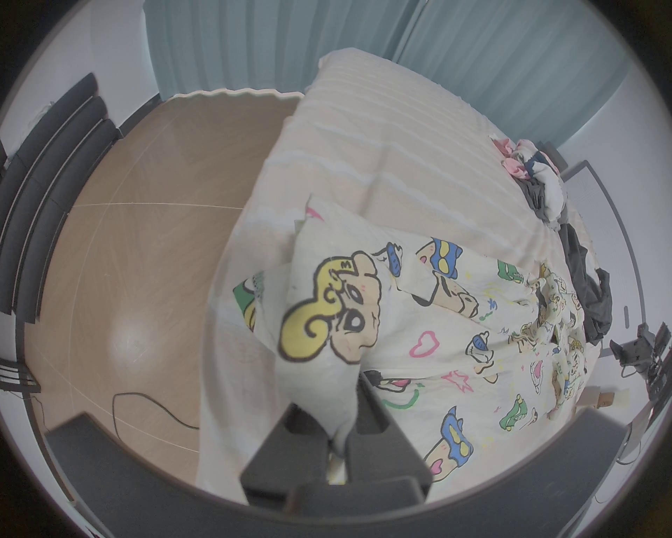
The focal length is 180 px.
Question: I need to know if the spot at pixel (388, 172) is closer than 10 centimeters to the camera.
Answer: Nope

Question: In this picture, how far from the camera is the spot at pixel (324, 149)?
Answer: 17.6 centimeters

Question: Tell me how far into the scene the spot at pixel (226, 144) sits, measured from the camera.
Answer: 67.6 centimeters

